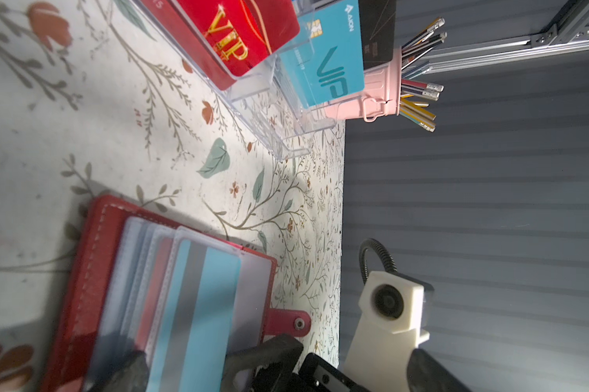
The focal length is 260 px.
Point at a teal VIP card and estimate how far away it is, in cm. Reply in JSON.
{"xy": [323, 64], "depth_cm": 19.5}
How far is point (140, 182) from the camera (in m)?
0.110
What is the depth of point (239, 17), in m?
0.125
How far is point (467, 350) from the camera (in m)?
0.618
